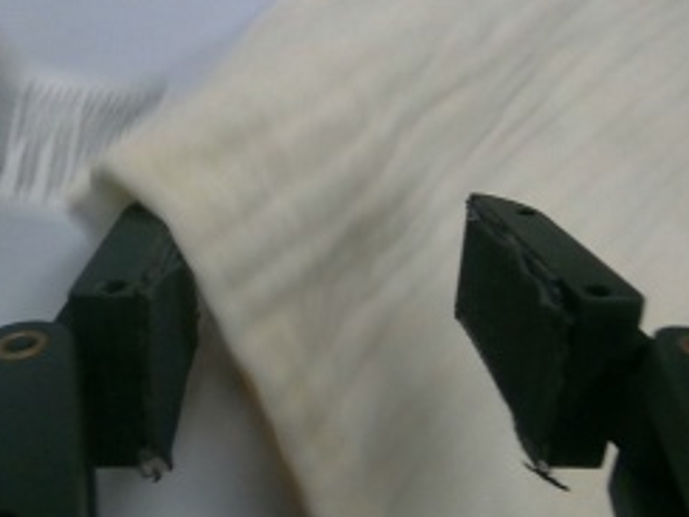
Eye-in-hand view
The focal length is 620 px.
Could you estimate how far the spot at (x=258, y=459) is from the camera?
(A) 6.2 centimetres (B) 12.4 centimetres (C) 3.1 centimetres (D) 24.9 centimetres
B
How far does the printed tag at (x=29, y=131) lie from the point of view of this shot?
(A) 21.4 centimetres (B) 13.5 centimetres
B
the depth at the spot at (x=552, y=419)?
(A) 7.9 centimetres (B) 5.3 centimetres (C) 3.5 centimetres
A
Is it more than 10 centimetres from the camera to the spot at (x=659, y=269)?
(A) No (B) Yes
B
What is the depth value of the spot at (x=393, y=250)?
(A) 7.6 centimetres (B) 14.5 centimetres (C) 27.7 centimetres
B
For the spot at (x=15, y=382) and the spot at (x=450, y=481), whose distance to the camera is larger?
(A) the spot at (x=15, y=382) (B) the spot at (x=450, y=481)
B
